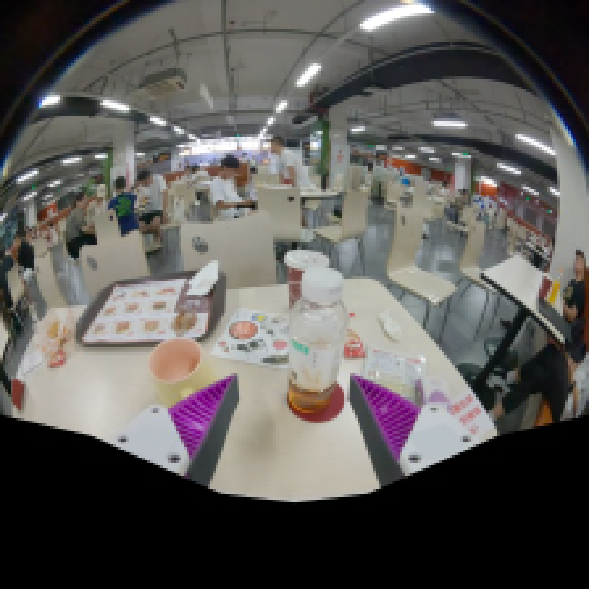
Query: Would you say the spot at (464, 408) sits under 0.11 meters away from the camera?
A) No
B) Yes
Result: A) No
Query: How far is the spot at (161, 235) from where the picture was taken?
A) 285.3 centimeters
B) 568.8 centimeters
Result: A) 285.3 centimeters
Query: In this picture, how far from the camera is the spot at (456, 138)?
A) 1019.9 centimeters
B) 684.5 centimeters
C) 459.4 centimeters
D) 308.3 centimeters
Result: C) 459.4 centimeters
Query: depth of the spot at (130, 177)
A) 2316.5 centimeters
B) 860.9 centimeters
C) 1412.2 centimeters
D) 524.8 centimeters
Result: D) 524.8 centimeters
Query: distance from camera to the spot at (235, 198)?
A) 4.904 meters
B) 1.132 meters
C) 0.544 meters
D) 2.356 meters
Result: D) 2.356 meters
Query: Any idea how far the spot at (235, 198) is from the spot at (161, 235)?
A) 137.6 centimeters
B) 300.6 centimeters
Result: A) 137.6 centimeters
